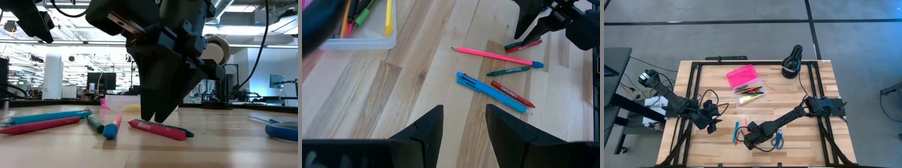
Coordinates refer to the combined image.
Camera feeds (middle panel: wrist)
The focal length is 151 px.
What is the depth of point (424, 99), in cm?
24.9
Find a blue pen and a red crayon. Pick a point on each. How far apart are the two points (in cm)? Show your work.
Blue pen: at (491, 90), depth ≈ 25.9 cm
Red crayon: at (512, 93), depth ≈ 26.8 cm
Difference across the image ≈ 4.1 cm
Depth difference = 26.8 − 25.9 = 0.9 cm
Distance = √(difference across the image² + depth difference²) = √(4.1² + 0.9²) = 4.2 cm
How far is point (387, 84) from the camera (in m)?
0.249
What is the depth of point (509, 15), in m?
0.329
